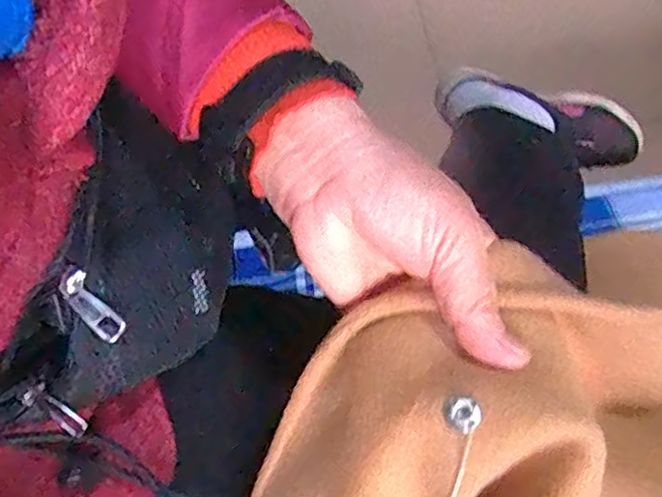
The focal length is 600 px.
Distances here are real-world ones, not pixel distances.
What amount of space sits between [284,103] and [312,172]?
0.102 ft

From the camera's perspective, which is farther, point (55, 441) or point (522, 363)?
point (55, 441)

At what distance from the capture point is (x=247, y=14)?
271 millimetres

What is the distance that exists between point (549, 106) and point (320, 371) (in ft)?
1.583

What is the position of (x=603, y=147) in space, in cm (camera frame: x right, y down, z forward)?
(29.8, -11.0, 65.7)

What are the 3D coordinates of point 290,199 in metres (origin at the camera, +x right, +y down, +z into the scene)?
(-0.017, -0.020, 0.257)

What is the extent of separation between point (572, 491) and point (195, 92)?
0.741ft

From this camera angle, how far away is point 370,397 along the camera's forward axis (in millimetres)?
234

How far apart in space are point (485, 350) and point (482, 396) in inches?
0.72

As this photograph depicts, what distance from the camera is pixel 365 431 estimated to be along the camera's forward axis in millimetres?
230

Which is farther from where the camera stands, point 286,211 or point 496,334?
point 286,211

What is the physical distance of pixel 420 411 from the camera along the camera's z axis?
218mm

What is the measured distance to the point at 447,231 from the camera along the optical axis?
232 millimetres

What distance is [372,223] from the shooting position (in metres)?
0.238

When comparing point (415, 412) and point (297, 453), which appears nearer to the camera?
point (415, 412)

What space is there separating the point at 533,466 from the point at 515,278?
2.90 inches

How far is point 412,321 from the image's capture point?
0.250 meters

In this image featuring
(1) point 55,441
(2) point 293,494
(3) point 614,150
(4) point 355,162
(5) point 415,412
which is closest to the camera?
(5) point 415,412

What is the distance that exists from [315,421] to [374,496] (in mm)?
51

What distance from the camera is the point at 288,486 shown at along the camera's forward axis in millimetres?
271

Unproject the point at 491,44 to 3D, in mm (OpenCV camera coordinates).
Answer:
(297, -374, 1133)

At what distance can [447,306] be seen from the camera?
23.5 cm

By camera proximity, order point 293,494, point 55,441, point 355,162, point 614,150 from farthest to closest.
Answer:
point 614,150 → point 55,441 → point 293,494 → point 355,162
